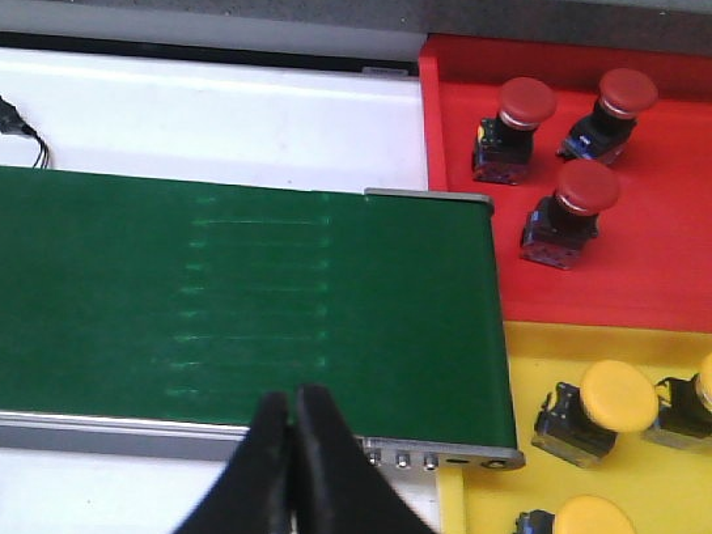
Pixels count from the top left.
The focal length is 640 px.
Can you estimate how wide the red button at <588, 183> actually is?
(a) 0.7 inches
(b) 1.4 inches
b
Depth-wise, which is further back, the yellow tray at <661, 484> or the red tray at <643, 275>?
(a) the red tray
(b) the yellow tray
a
